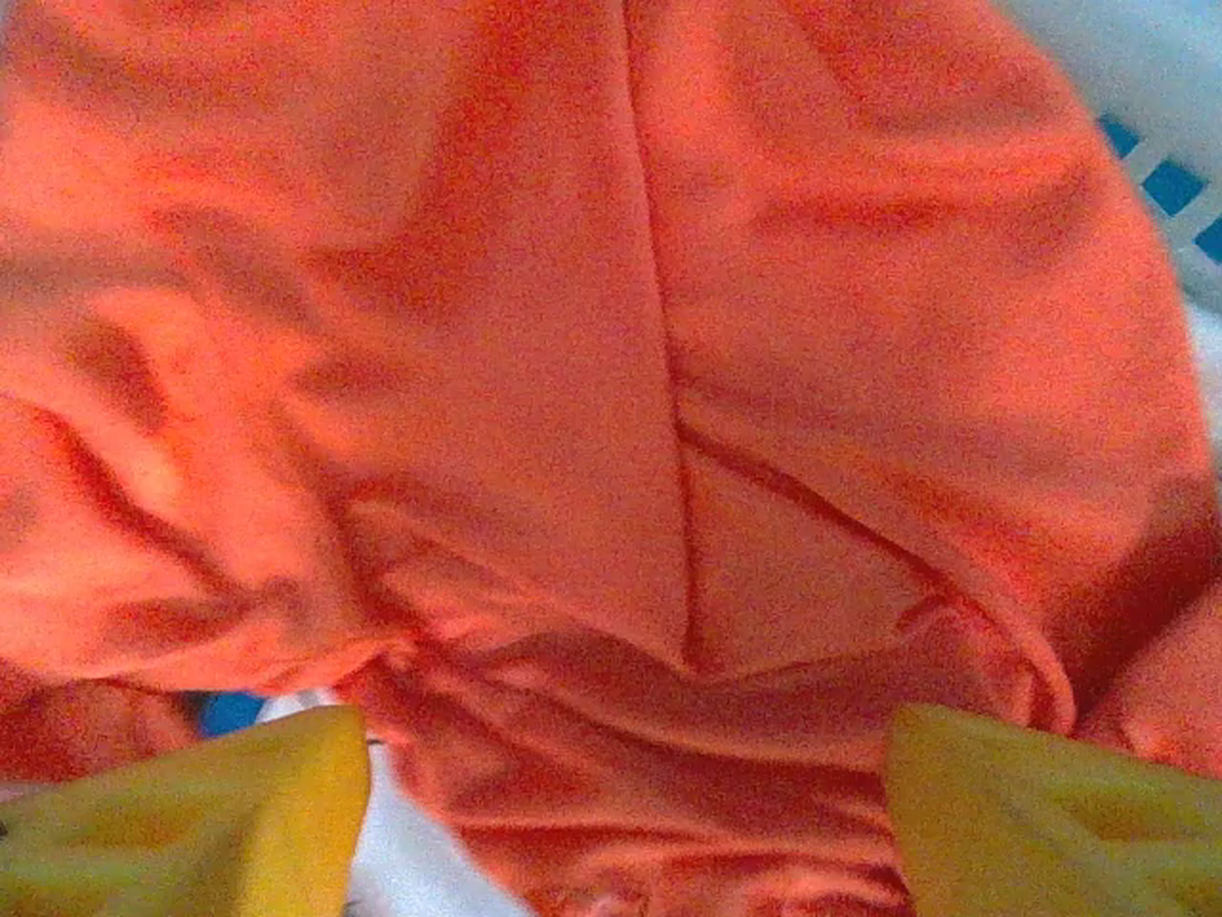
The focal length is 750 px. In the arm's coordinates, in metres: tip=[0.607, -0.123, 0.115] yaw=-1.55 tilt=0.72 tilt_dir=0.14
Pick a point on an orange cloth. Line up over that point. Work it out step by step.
Orange cloth: pixel (642, 390)
Going straight down, the gripper lands at: (636, 730)
Error right in the picture ≈ 0.003 m
Error up in the picture ≈ 0.048 m
Picture right, in the arm's axes = (cos(yaw), sin(yaw)) = (cos(-1.55), sin(-1.55)) = (0.021, -1.000)
Picture up, in the arm's axes = (-sin(yaw), cos(yaw)) = (1.000, 0.021)
Move = error right * picture right + error up * picture up = 0.003 * (0.021, -1.000) + 0.048 * (1.000, 0.021) = (0.048, -0.002) m
New position = tip + move = (0.607, -0.123) + (0.048, -0.002) = (0.655, -0.125) m
Length of the move = sqrt(0.048^2 + (-0.002)^2) = 0.048 m
Lined up before the move (within 0.02 m)? 0.048 >= 0.02, so no
